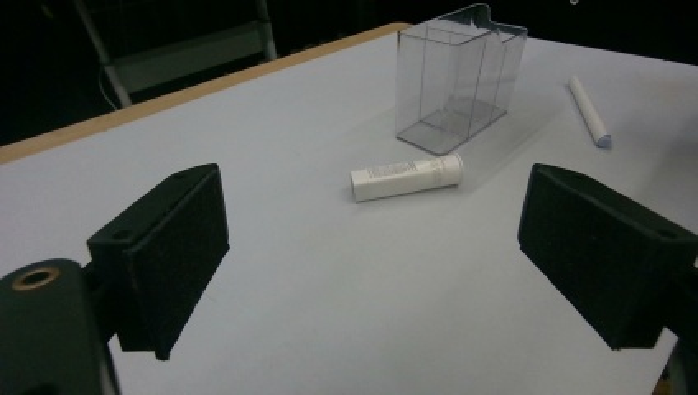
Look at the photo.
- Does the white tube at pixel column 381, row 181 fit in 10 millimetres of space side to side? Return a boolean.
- False
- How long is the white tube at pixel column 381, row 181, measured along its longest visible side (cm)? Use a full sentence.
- The estimate for the length of the white tube at pixel column 381, row 181 is 8.9 centimetres.
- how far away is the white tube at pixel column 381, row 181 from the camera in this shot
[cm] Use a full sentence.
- The range from the camera to the white tube at pixel column 381, row 181 is 28.0 centimetres.
